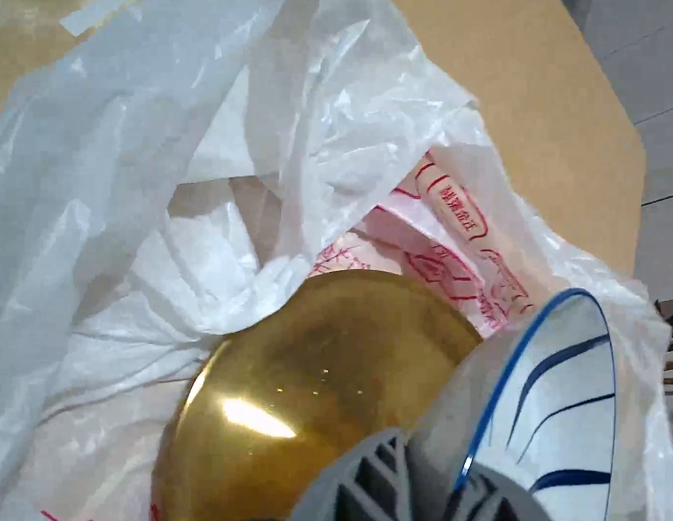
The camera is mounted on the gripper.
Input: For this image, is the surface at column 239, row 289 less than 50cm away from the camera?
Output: Yes
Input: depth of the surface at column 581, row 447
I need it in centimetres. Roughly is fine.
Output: 18cm
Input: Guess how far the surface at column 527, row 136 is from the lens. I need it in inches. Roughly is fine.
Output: 17in
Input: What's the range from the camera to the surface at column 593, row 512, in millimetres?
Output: 173mm
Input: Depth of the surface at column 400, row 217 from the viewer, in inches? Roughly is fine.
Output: 10in
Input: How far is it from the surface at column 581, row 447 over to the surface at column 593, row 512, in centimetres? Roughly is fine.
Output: 3cm
